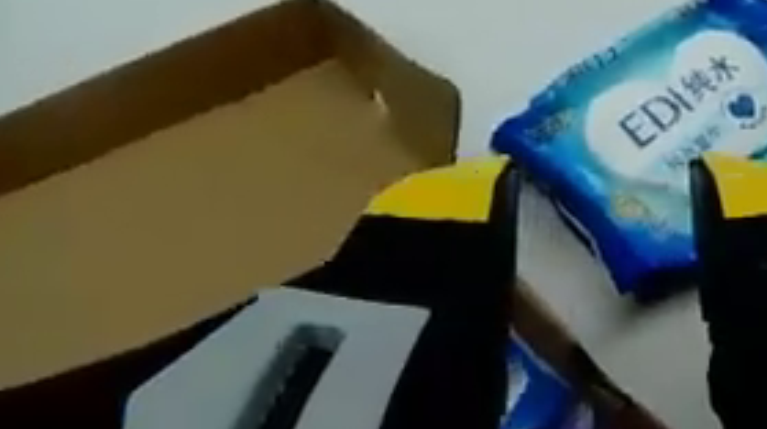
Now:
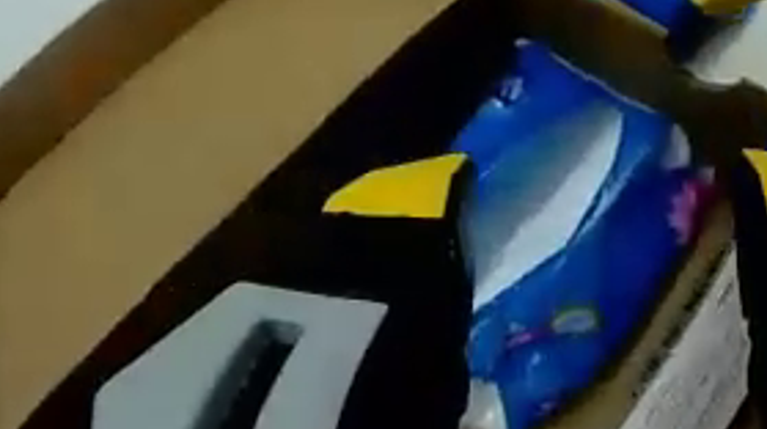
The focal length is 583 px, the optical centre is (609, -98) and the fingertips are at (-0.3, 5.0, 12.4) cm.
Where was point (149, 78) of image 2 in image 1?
[136, 154]
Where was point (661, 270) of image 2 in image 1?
out of view
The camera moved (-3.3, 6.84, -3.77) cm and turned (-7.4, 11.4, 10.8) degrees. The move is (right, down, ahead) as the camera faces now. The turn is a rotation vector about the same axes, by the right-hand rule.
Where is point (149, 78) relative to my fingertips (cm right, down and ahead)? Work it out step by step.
In image 1: (136, 154)
Lens distortion: too large to triangulate
Depth by eye ≈ 19.6 cm
Right of the camera ≈ -21.1 cm
Down from the camera ≈ 8.1 cm
Offset = (right, down, depth) - fingertips = (-21.1, 8.1, 19.6) - (-0.3, 5.0, 12.4) = (-20.8, 3.1, 7.2) cm
If I closed now, would that point be between the fingertips? no
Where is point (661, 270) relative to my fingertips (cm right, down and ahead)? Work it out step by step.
In image 1: out of view, so can't triangulate
Depth by eye ≈ 17.1 cm
Right of the camera ≈ 1.8 cm
Down from the camera ≈ 12.7 cm
Offset = (right, down, depth) - fingertips = (1.8, 12.7, 17.1) - (-0.3, 5.0, 12.4) = (2.1, 7.7, 4.7) cm
If I closed now, would that point be between the fingertips? no
